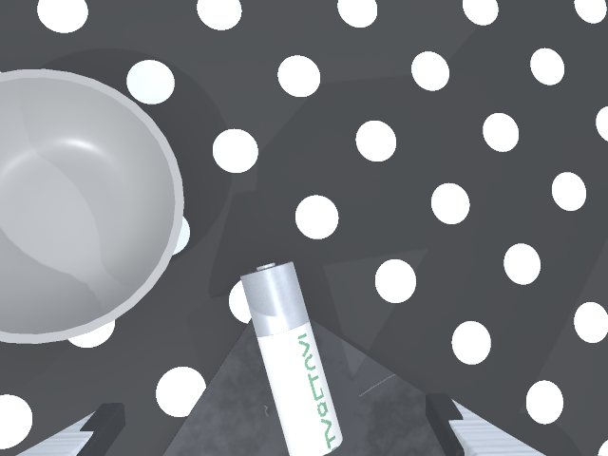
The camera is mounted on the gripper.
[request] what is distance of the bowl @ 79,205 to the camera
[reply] 7.1 in
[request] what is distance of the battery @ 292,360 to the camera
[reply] 6.7 in
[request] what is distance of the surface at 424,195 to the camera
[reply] 8.3 in
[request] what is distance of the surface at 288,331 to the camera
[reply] 6.7 in
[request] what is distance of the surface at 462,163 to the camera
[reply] 8.5 in
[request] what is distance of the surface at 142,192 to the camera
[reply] 7.1 in
